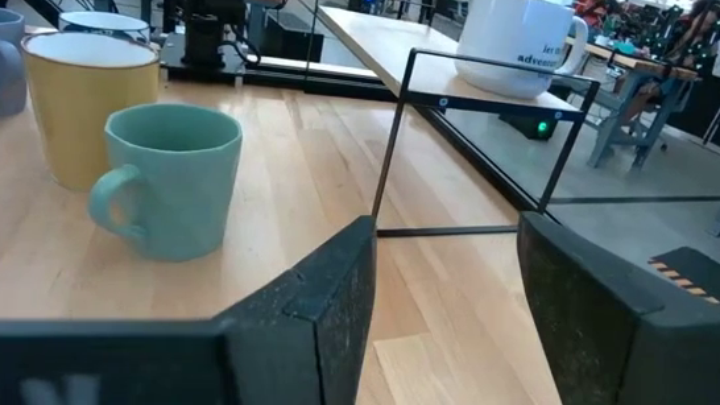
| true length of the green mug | 11.3 centimetres |
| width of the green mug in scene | 7.7 centimetres |
